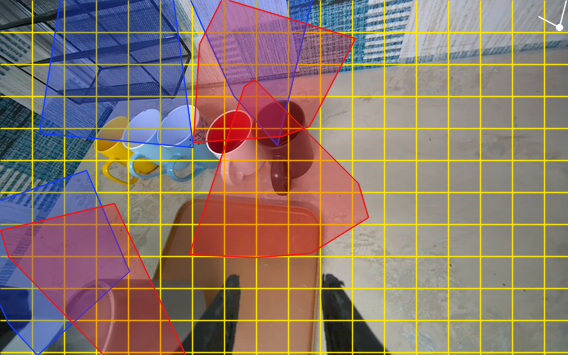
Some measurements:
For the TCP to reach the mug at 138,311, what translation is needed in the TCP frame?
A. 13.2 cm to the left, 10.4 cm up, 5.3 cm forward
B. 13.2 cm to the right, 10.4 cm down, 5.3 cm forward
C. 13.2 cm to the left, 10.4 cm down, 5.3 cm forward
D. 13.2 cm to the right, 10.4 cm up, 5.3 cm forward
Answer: C.
